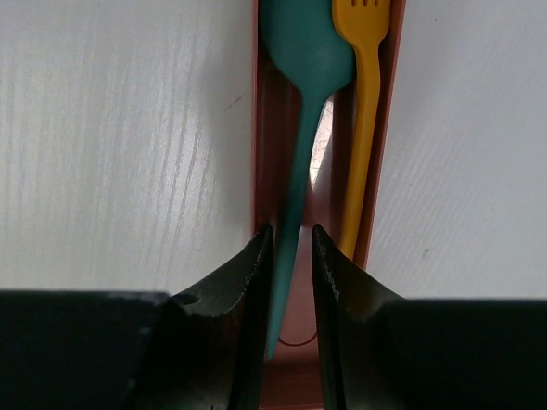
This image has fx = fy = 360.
**Question:** Under 1.6 inches from my fingertips to the yellow fork at (363, 20)?
**Answer:** No

**Question:** teleop check: sideways distance from claw to the teal spoon at (305, 38)? Tell me briefly.
**Answer:** Estimate: 0.2 inches to the right.

**Question:** How far forward is the teal spoon at (305, 38), measured from the fingertips along where the gripper points? Tell me briefly.
**Answer:** 1.1 inches from the fingertips.

